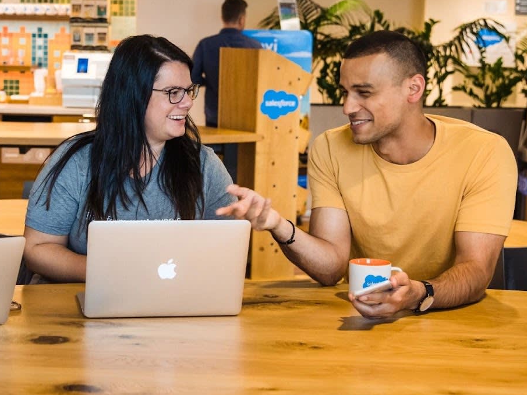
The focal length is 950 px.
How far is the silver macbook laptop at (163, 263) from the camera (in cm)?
202.3
